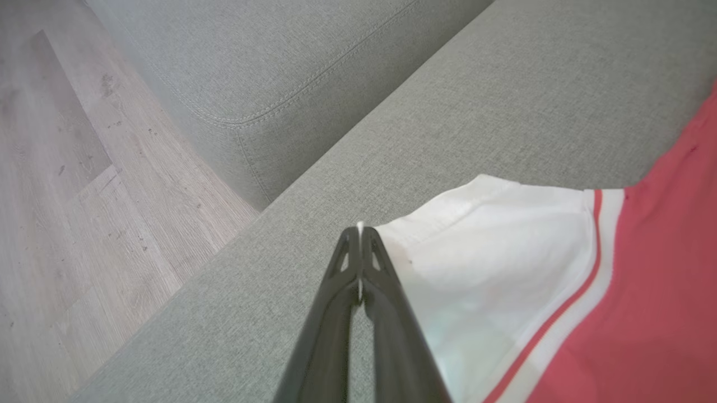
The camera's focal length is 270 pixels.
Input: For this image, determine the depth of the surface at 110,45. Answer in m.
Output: 1.019 m
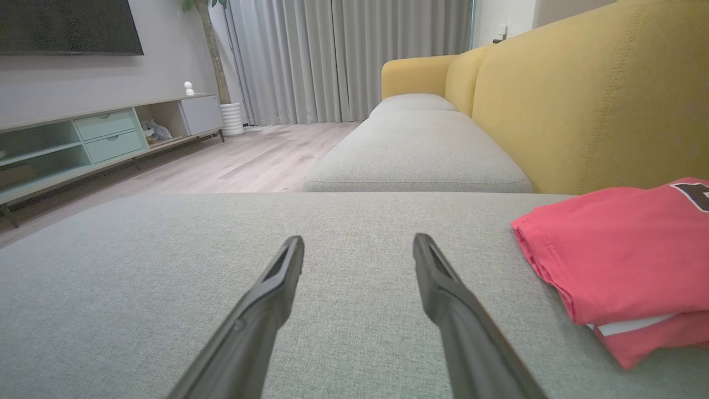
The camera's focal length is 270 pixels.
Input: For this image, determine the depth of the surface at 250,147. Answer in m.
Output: 2.604 m
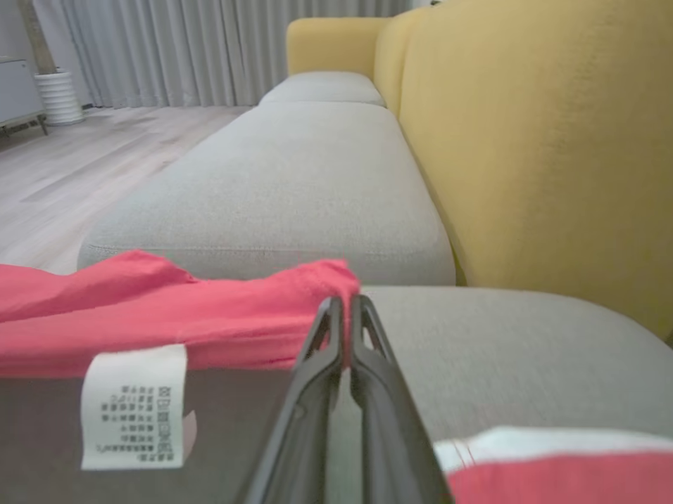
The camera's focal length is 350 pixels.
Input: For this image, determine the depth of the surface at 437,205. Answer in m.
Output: 0.692 m
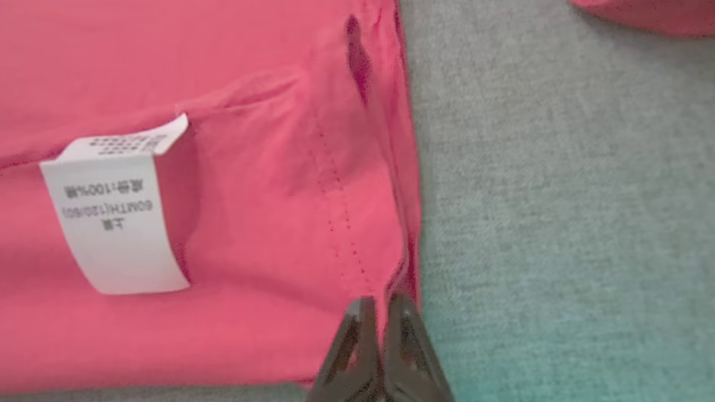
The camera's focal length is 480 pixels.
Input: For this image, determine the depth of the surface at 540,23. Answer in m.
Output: 0.146 m
